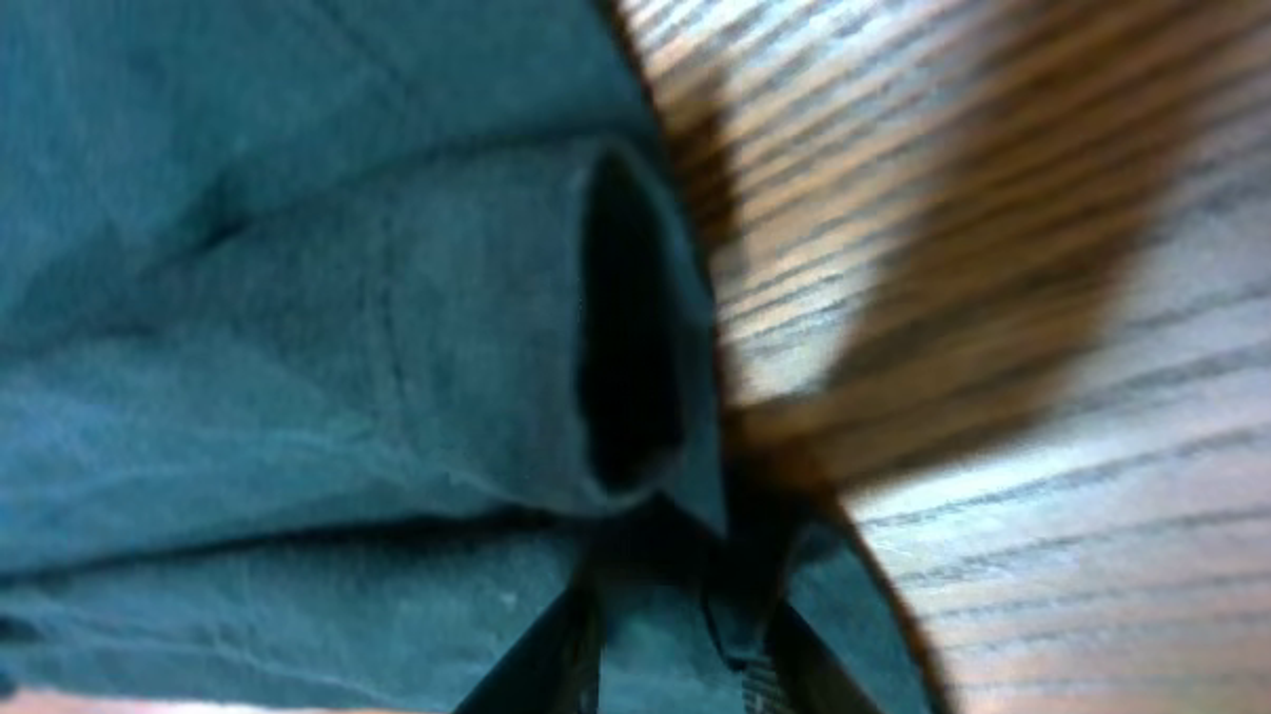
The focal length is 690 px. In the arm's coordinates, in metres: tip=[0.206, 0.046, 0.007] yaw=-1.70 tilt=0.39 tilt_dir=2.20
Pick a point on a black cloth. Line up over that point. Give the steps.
Black cloth: pixel (359, 397)
Where the gripper would land: (677, 596)
Offset right in the picture ≈ -0.048 m
Offset up in the picture ≈ 0.025 m
Picture right, in the arm's axes = (cos(yaw), sin(yaw)) = (cos(-1.70), sin(-1.70)) = (-0.129, -0.992)
Picture up, in the arm's axes = (-sin(yaw), cos(yaw)) = (0.992, -0.129)
Move = offset right * picture right + offset up * picture up = -0.048 * (-0.129, -0.992) + 0.025 * (0.992, -0.129) = (0.031, 0.044) m
Goal = tip + move = (0.206, 0.046) + (0.031, 0.044) = (0.237, 0.090) m
Length of the move = sqrt(0.031^2 + 0.044^2) = 0.054 m
Lined up before moving (within 0.02 m)? 0.054 >= 0.02, so no
